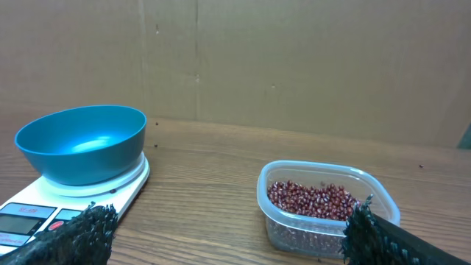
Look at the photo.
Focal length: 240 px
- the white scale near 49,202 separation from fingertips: 336 mm
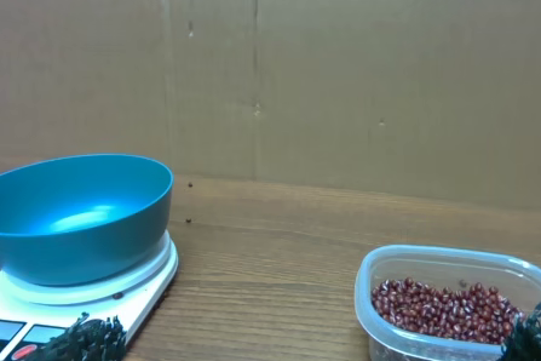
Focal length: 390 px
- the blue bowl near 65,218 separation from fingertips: 409 mm
